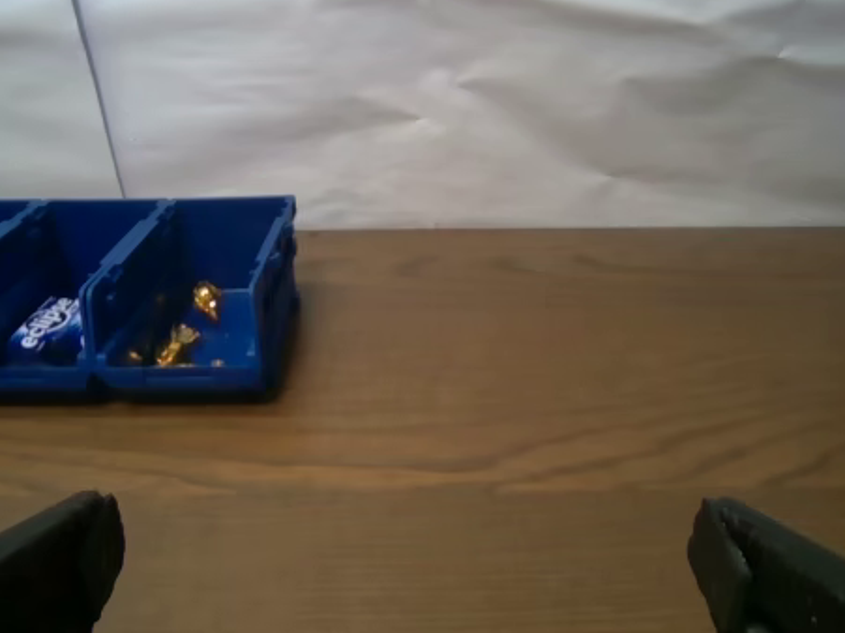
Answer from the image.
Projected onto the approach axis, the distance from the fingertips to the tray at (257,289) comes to 10in.
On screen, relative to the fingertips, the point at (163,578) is lower.
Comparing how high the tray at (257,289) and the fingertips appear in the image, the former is higher.
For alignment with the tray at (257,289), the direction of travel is left.
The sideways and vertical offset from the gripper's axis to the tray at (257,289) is 4in to the left and 3in down.
